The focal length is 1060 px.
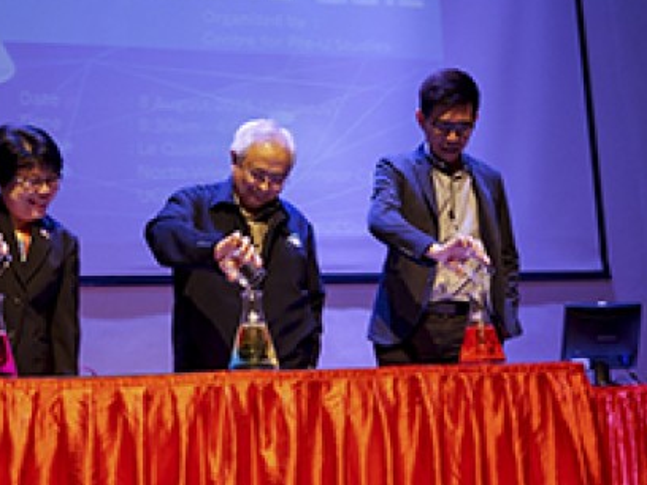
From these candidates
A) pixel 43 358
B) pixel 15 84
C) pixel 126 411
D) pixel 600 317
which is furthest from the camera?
pixel 15 84

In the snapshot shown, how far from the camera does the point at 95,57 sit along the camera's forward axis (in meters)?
4.21

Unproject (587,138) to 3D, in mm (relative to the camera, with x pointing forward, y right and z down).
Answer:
(4782, 1197, -471)

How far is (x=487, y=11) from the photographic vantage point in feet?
15.5

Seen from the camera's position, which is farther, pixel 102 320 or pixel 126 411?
pixel 102 320

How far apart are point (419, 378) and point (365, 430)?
0.15m

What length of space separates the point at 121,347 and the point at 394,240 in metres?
1.75

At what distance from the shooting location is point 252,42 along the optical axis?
172 inches

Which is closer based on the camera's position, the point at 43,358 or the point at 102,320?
the point at 43,358

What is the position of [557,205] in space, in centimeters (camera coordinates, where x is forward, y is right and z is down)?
(472, 104, -17)

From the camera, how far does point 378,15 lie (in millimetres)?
4570

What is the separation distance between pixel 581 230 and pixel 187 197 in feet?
7.68

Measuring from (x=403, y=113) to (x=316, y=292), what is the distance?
1706 millimetres

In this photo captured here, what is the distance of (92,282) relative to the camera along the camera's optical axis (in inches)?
163

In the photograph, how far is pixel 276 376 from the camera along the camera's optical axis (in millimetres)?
2061

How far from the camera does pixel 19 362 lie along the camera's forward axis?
2595mm

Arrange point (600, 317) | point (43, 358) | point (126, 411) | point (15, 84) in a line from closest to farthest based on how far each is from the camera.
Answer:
point (126, 411) → point (43, 358) → point (600, 317) → point (15, 84)

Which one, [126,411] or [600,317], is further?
[600,317]

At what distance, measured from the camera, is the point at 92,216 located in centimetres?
416

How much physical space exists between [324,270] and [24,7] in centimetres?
158

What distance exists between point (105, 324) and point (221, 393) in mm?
2274

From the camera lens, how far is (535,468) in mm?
2105

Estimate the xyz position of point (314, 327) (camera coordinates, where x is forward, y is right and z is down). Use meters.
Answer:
(2.96, -0.02, 0.23)
